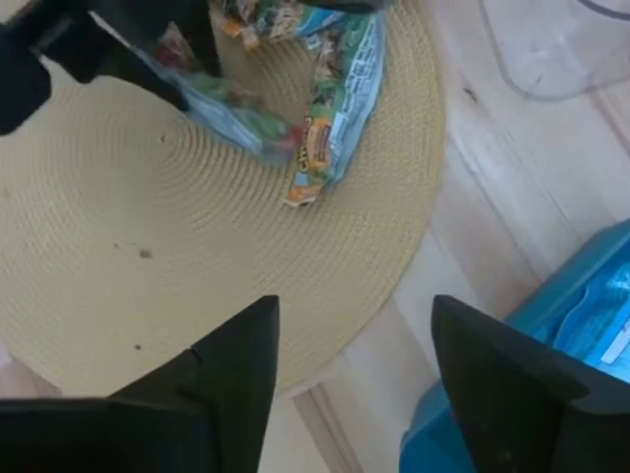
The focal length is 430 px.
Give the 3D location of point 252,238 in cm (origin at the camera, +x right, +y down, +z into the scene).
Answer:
(-4.0, 0.1, 27.8)

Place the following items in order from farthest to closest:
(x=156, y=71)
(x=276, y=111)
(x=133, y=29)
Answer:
1. (x=276, y=111)
2. (x=156, y=71)
3. (x=133, y=29)

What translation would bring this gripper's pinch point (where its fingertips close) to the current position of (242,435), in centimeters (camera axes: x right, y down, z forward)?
(-2.4, 1.5, -3.6)

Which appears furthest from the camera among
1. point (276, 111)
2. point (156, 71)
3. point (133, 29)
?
point (276, 111)

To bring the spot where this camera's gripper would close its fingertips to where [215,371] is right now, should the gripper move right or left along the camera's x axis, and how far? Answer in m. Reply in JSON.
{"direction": "left", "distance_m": 0.027}

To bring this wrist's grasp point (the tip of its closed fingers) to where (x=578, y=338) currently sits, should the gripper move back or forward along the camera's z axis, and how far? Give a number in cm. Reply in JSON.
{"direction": "forward", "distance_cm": 9.1}

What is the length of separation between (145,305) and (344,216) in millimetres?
148

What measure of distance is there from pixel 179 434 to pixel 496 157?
0.250 meters

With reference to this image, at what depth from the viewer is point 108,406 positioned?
0.035m

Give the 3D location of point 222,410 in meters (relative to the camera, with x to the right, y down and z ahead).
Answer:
(-0.014, 0.025, 0.062)

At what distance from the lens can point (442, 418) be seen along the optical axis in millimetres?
194

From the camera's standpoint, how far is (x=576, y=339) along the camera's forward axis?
200 millimetres

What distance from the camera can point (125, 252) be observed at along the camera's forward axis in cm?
29.5

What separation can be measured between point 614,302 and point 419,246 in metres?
0.102

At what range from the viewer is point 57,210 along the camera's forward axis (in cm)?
30.7

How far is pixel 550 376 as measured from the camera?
0.213 ft

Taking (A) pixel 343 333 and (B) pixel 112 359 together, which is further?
(B) pixel 112 359

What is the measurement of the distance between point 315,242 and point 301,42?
0.129 m

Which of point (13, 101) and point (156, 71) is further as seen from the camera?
point (156, 71)

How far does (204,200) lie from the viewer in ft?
0.937

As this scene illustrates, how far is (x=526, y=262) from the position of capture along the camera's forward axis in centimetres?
24.7

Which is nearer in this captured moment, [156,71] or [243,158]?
[156,71]

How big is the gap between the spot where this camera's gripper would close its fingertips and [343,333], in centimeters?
15.9

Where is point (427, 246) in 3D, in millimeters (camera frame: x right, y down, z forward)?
(68, 6, 258)

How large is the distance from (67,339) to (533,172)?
327 millimetres

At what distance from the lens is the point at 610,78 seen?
9.60 inches

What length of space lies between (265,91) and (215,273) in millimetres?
124
